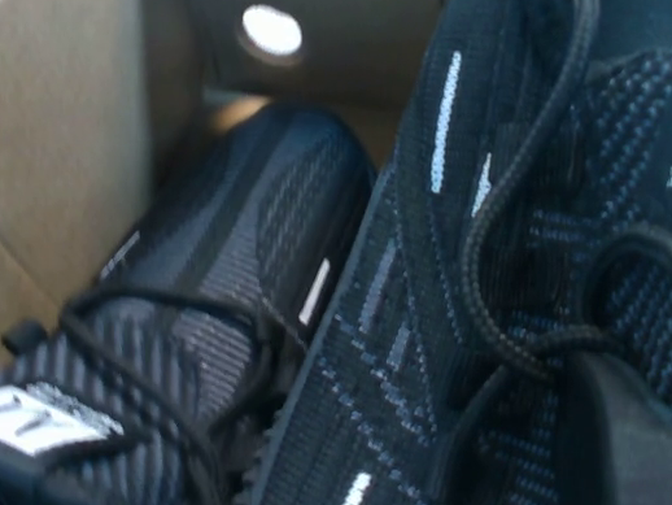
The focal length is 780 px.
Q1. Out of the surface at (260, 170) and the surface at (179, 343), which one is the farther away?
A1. the surface at (260, 170)

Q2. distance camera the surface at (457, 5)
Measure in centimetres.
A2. approximately 14.9 cm

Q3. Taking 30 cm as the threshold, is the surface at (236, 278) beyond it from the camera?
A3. no

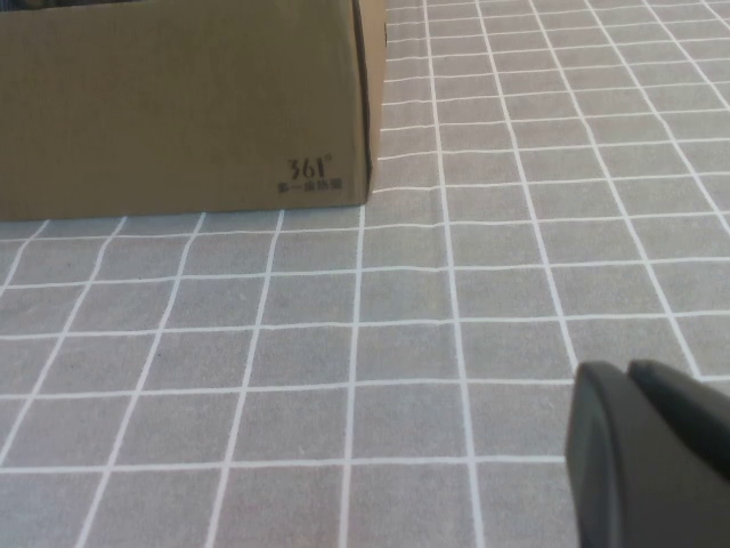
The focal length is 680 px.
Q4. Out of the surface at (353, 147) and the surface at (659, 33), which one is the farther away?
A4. the surface at (659, 33)

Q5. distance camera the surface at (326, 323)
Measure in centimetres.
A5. approximately 33.0 cm

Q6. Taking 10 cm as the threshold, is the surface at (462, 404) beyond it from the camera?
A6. yes

